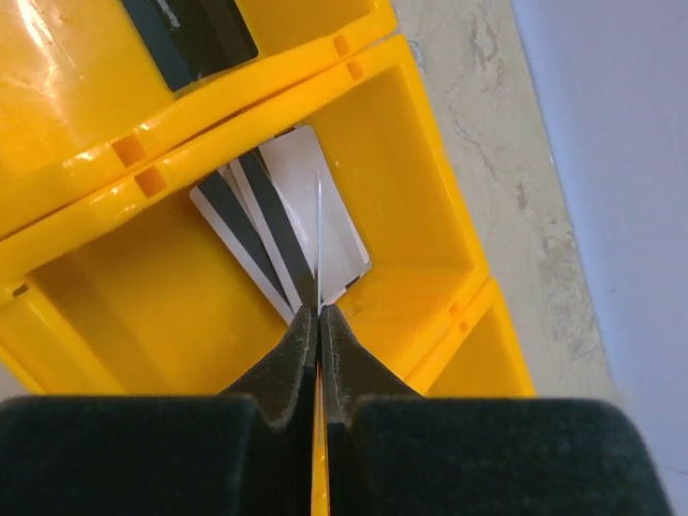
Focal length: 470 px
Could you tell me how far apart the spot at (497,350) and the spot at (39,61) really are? 24.0 cm
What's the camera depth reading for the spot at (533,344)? 41.7 cm
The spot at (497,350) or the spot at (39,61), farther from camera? the spot at (497,350)
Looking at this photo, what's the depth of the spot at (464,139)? 35.0 cm
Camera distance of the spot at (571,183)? 46.7 cm
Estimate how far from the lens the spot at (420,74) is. 31.8 cm
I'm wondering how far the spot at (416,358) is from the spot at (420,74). 20.6 cm
